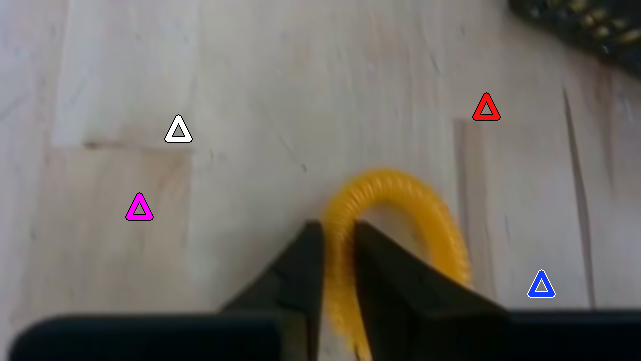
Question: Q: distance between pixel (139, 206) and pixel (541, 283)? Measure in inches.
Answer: 4.8

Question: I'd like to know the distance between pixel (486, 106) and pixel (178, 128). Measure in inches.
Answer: 3.8

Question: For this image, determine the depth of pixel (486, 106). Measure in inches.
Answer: 4.5

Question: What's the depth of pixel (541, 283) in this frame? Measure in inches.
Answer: 4.3

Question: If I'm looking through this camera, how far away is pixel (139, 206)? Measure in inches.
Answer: 3.7

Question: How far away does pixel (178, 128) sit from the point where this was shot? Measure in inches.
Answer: 3.9

